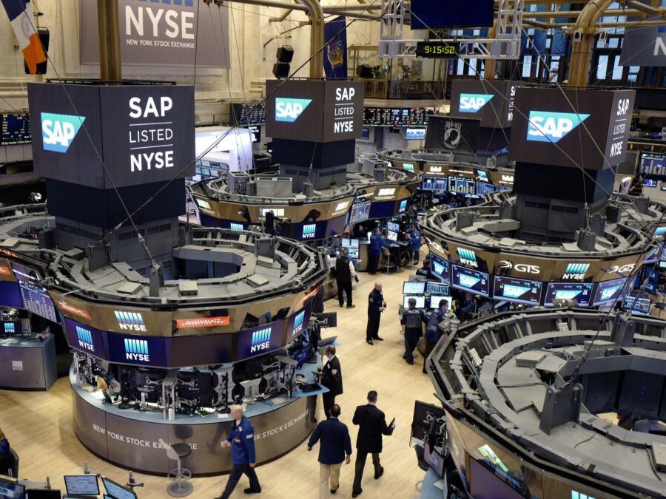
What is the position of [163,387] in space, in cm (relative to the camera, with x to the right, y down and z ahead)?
(-256, 208, 925)

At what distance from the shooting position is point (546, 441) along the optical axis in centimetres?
557

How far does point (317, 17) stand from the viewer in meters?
18.5

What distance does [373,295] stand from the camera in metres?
14.5

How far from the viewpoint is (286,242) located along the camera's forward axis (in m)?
12.4

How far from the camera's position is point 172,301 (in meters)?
8.82

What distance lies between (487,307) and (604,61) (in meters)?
28.2

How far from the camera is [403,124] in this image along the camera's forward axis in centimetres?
3469

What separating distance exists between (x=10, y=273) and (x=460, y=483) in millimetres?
9034

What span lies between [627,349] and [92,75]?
21903 mm

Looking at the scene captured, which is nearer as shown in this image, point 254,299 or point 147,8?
point 254,299

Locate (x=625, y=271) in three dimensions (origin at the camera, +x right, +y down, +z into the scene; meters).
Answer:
(5.81, 0.44, 12.85)

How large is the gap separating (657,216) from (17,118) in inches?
754

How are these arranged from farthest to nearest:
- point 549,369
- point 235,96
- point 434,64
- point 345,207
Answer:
point 434,64
point 235,96
point 345,207
point 549,369

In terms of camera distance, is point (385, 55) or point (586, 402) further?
point (385, 55)

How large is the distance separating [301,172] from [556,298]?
893cm

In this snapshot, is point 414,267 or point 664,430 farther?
point 414,267

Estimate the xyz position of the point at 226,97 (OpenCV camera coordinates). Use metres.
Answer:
(-5.16, -7.35, 29.75)

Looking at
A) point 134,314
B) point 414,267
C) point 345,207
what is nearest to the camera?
point 134,314

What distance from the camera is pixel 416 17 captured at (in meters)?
12.4

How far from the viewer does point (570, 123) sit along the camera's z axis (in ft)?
43.8

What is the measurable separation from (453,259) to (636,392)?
6191 mm

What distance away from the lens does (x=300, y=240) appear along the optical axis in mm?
17929
